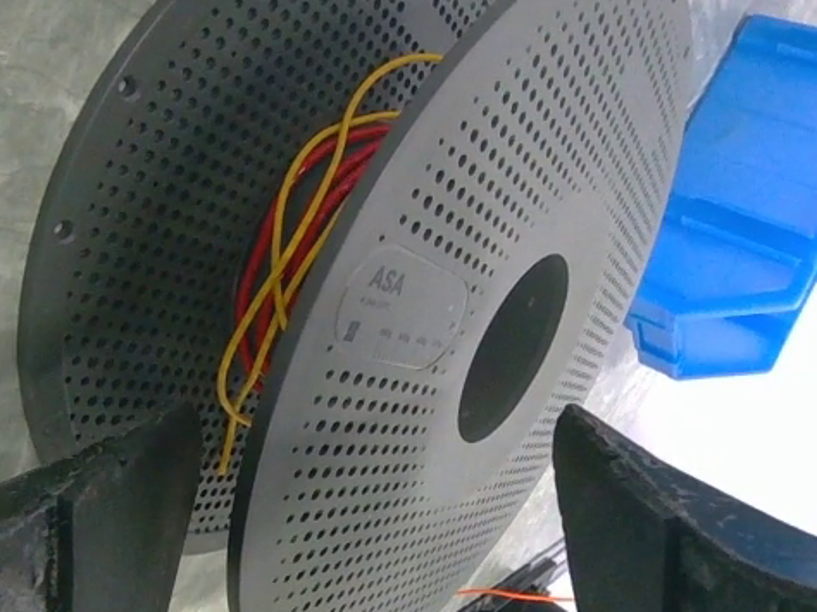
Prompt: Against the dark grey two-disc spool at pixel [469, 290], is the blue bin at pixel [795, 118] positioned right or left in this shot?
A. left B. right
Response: B. right

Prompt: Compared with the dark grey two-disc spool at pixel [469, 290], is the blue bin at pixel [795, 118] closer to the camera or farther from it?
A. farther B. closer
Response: A. farther

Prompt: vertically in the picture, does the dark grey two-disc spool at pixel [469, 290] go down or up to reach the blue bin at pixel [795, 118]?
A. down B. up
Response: B. up

